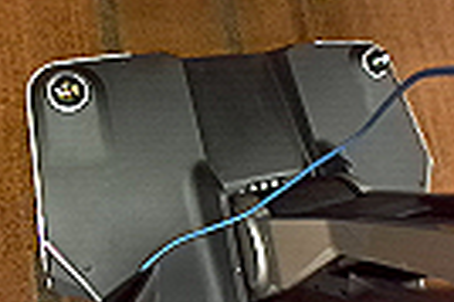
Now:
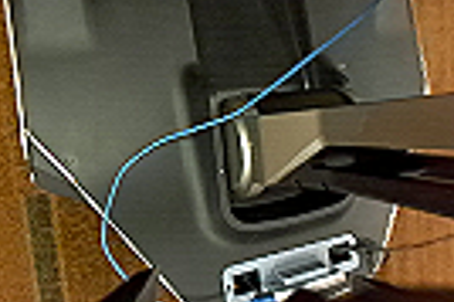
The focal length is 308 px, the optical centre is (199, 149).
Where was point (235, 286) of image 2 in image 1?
out of view
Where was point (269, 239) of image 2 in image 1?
hidden
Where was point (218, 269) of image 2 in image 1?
out of view
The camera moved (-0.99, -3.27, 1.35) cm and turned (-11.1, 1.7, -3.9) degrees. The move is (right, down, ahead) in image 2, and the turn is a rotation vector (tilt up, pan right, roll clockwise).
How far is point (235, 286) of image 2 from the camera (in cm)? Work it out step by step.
In image 1: out of view, so can't triangulate
Estimated depth ~ 42.3 cm
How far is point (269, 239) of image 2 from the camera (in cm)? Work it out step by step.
In image 1: hidden, so can't triangulate
Estimated depth ~ 44.1 cm
